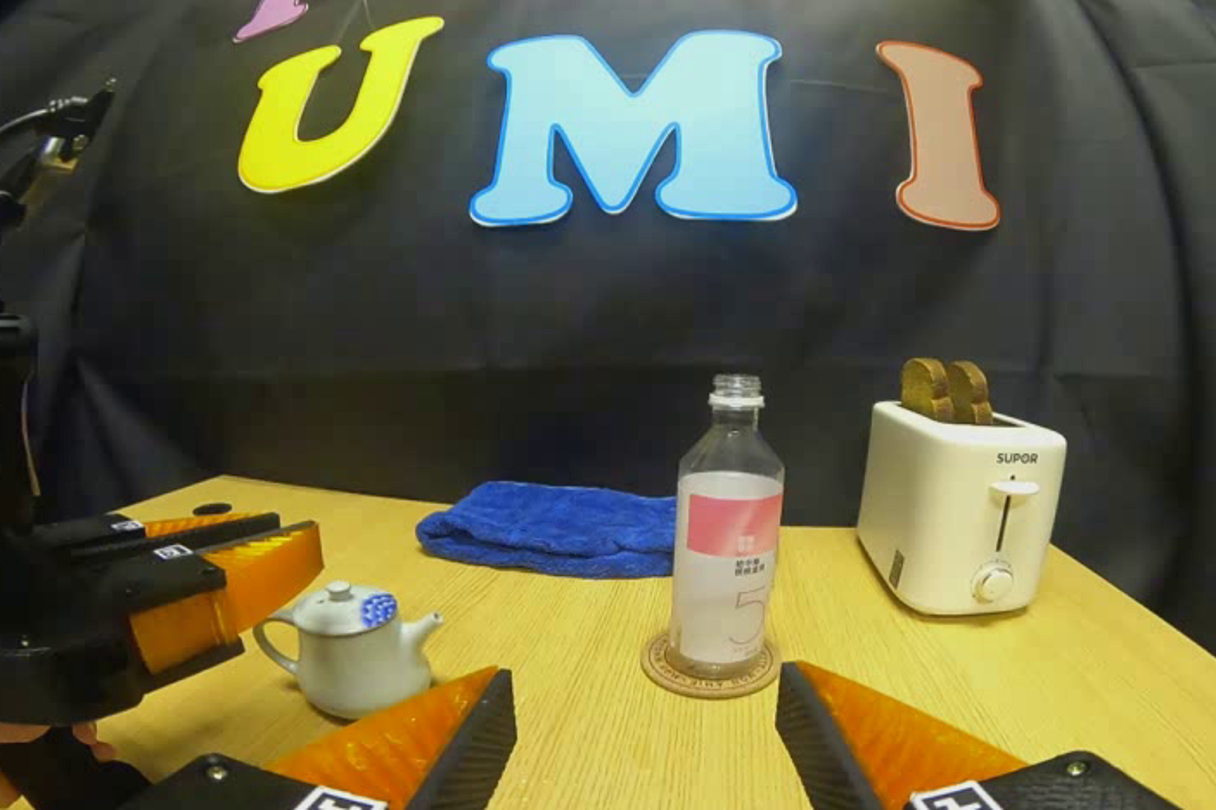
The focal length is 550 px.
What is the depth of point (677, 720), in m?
0.260
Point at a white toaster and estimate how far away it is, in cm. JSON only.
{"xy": [964, 480], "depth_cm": 32.3}
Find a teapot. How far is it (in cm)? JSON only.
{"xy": [365, 670], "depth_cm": 22.4}
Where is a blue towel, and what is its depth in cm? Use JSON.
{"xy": [573, 532], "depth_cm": 46.4}
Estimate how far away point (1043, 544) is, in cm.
31.6
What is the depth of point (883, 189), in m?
0.505
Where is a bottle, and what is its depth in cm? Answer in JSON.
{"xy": [734, 471], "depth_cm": 26.7}
